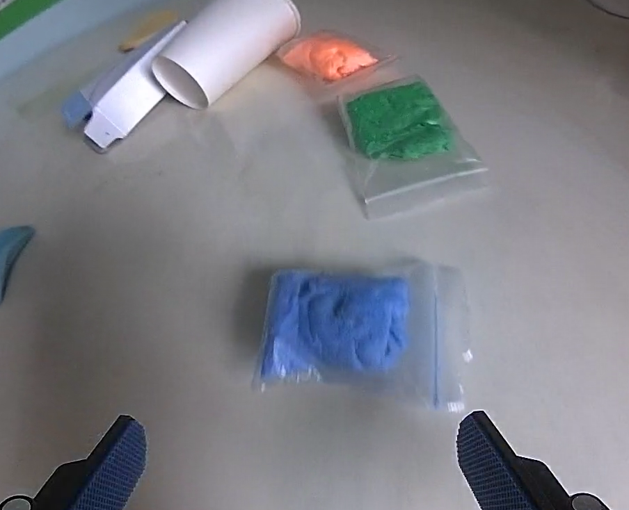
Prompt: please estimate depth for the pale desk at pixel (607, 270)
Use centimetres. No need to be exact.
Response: 14 centimetres.

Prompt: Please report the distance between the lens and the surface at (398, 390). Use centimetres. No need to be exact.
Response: 14 centimetres.

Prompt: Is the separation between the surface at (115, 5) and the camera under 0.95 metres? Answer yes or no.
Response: Yes.

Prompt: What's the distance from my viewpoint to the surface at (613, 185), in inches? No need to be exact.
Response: 6 inches.

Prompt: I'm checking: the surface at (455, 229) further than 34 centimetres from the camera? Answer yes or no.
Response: No.

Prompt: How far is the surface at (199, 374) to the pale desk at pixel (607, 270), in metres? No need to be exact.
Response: 0.17 metres.

